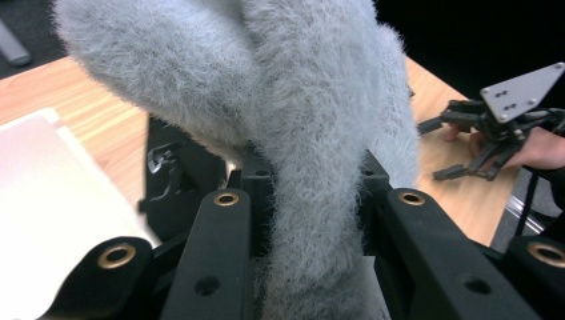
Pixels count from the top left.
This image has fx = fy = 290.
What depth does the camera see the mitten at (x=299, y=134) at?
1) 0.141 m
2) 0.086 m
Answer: 2) 0.086 m
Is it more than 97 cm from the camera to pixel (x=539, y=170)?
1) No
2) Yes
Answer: 1) No
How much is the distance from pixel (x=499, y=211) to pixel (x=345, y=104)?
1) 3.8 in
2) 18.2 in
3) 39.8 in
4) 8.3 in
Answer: 2) 18.2 in
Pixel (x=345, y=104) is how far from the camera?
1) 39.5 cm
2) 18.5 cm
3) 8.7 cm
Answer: 3) 8.7 cm
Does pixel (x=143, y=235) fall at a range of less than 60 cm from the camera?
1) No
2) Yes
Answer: 2) Yes
